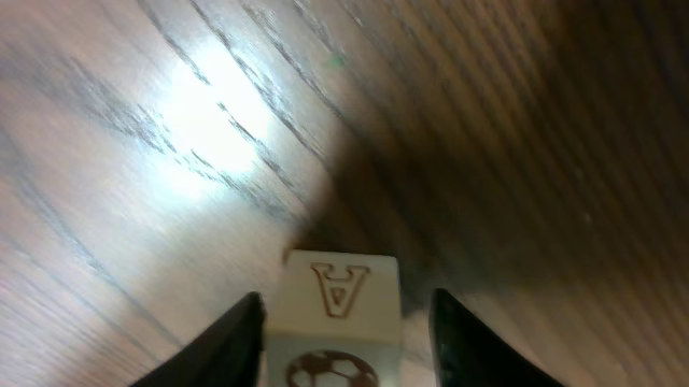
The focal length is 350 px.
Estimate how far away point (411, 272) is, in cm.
10.0
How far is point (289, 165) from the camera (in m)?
0.088
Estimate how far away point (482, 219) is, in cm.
9.1
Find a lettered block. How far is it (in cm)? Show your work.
Location: (334, 324)
Edge pixels: (267, 318), (401, 318)
Size in the image = 401 - 267 = 134 px
Actual size: about 2.9 cm
Depth = focal length * actual size / size in the image = 350 * 2.9 / 134 = 7.6 cm
